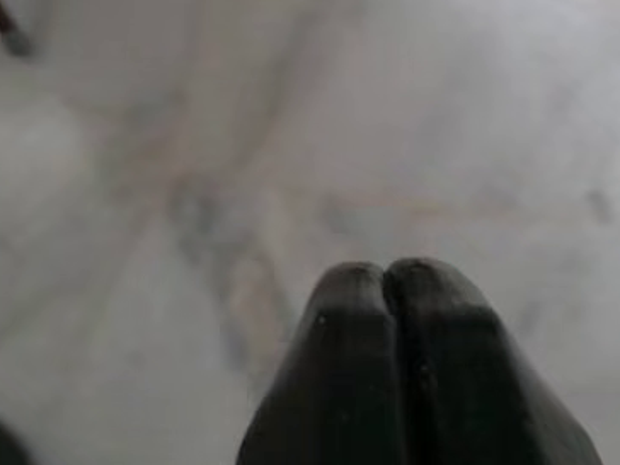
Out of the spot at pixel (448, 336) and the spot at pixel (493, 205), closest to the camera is the spot at pixel (448, 336).
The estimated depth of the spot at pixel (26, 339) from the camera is 30.5 inches.
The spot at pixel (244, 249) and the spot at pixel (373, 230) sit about 5.3 inches from each other.
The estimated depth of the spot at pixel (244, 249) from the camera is 27.8 inches.
